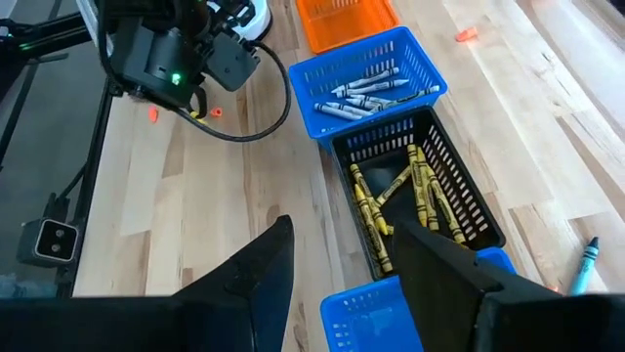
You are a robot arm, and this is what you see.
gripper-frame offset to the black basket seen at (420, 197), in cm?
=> It's 9.4 cm right, 8.0 cm down and 20.3 cm forward.
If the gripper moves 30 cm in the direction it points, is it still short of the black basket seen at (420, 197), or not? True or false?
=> False
